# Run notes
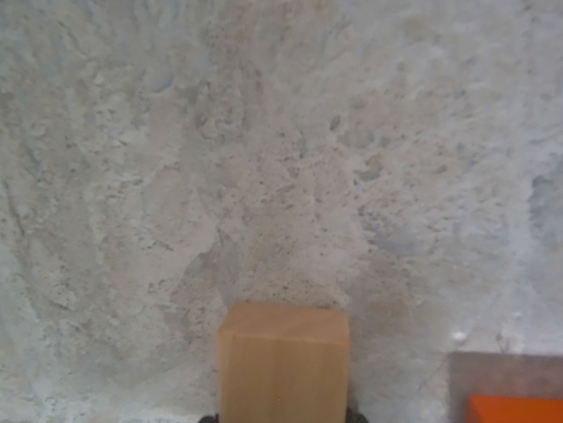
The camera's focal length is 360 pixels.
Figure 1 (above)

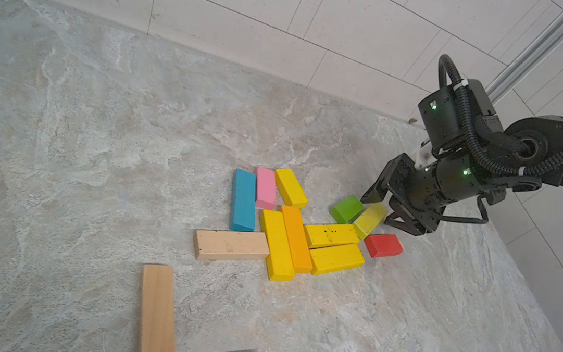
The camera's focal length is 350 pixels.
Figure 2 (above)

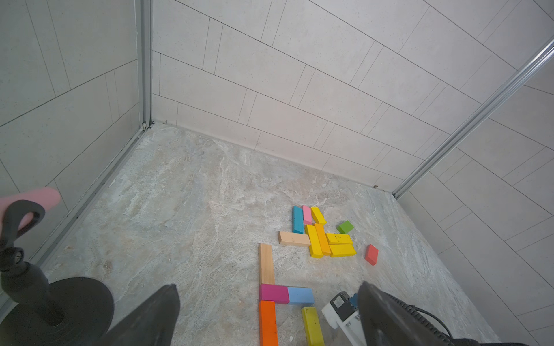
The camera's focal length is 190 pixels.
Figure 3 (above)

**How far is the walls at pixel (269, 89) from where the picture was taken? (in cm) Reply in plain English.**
The walls at pixel (269, 89) has a depth from the camera of 63.8 cm.

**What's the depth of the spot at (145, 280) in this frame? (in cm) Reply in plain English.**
Relative to the camera, the spot at (145, 280) sits at a depth of 32.2 cm.

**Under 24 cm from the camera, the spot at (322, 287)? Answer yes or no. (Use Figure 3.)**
no

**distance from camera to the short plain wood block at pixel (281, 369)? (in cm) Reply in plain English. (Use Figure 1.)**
From the lens, the short plain wood block at pixel (281, 369) is about 7.5 cm away.

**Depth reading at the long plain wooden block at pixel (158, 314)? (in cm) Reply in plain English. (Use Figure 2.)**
The long plain wooden block at pixel (158, 314) sits 31.0 cm from the camera.

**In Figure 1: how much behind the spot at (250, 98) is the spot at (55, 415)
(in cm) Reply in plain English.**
Relative to the spot at (250, 98), the spot at (55, 415) is further back by 2.7 cm.

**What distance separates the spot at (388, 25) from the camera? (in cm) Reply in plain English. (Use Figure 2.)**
Along the camera's viewing axis, the spot at (388, 25) is 69.2 cm out.

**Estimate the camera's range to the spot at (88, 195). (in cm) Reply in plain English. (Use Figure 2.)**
From the lens, the spot at (88, 195) is about 35.9 cm away.

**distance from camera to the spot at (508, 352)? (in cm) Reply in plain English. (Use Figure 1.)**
The spot at (508, 352) has a depth from the camera of 8.1 cm.

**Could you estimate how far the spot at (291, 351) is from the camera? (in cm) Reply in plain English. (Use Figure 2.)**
The spot at (291, 351) appears at a camera distance of 35.5 cm.

